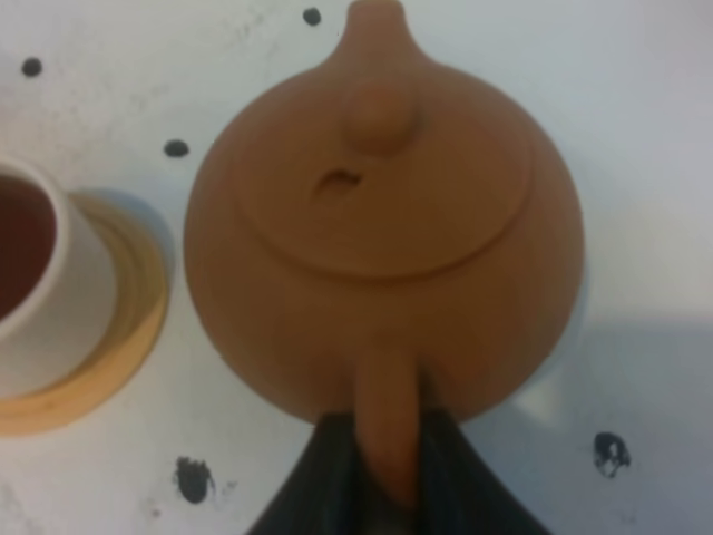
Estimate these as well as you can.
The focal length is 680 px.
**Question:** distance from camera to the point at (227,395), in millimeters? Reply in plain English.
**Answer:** Relative to the camera, the point at (227,395) sits at a depth of 185 millimeters.

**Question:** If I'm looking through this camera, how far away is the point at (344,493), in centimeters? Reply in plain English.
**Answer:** From where the picture was taken, the point at (344,493) is about 9.2 centimeters away.

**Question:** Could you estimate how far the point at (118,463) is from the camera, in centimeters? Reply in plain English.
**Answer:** The camera is separated from the point at (118,463) by 17.7 centimeters.

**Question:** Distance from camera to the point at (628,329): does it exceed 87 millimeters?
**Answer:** yep

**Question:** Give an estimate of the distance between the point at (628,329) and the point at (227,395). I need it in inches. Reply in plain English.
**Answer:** The direct distance between the point at (628,329) and the point at (227,395) works out to 4.5 inches.

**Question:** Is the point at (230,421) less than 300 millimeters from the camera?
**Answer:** yep

